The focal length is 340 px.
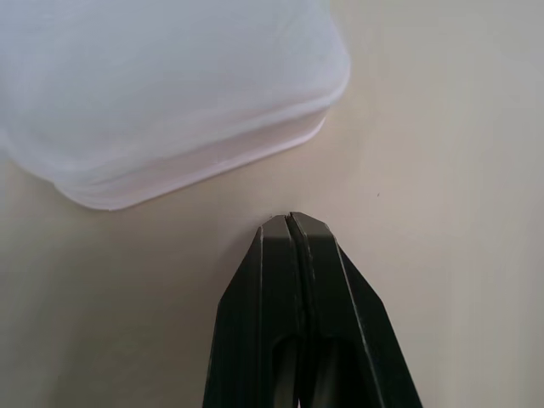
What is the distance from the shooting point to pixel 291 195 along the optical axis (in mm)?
108

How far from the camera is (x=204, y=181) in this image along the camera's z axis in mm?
104

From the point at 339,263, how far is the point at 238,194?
0.153 feet

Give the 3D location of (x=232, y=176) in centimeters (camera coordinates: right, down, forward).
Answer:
(-1.1, -0.9, 10.6)

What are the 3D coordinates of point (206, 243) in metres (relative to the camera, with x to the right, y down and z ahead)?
(-0.018, 0.012, 0.100)

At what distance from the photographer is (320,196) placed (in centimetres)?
11.0

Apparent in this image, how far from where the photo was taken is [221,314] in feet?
0.20

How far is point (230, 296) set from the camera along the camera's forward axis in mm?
64

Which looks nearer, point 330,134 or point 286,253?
point 286,253

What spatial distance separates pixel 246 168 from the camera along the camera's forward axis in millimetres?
107

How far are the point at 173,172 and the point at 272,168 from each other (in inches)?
1.22

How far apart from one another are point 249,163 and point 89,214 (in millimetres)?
50

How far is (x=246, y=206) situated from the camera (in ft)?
0.34

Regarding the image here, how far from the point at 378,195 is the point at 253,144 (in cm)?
4.6

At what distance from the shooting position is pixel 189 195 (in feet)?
0.34

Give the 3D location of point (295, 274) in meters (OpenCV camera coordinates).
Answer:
(0.005, 0.014, 0.065)

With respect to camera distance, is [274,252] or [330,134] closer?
[274,252]

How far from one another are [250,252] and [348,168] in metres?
0.06

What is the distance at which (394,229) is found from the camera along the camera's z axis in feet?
0.37

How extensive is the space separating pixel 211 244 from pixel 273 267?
39 millimetres
